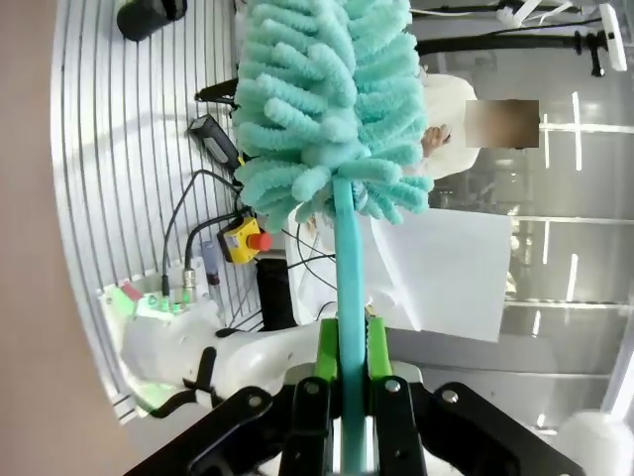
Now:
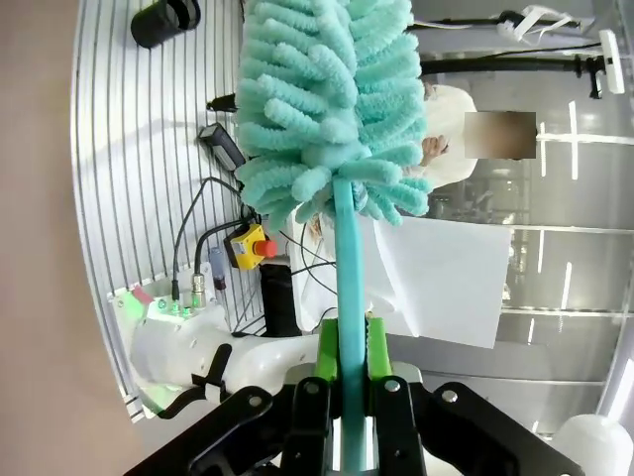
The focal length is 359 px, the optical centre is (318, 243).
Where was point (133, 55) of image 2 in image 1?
[119, 47]
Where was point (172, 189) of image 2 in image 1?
[162, 183]
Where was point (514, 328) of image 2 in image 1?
[519, 321]
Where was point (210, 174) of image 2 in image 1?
[202, 166]
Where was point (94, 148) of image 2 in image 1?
[80, 143]
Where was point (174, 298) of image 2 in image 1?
[165, 294]
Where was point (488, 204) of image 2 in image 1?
[492, 196]
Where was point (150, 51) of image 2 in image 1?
[137, 43]
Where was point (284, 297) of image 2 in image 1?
[283, 292]
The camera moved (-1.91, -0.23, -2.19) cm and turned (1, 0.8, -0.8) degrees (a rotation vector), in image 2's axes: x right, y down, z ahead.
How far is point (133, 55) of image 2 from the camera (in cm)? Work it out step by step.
Match in image 1: (119, 47)
Lens distortion: too large to triangulate
Depth ≈ 50.1 cm
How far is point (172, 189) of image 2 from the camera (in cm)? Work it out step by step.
Match in image 1: (162, 183)
Lens distortion: too large to triangulate
Depth ≈ 62.1 cm
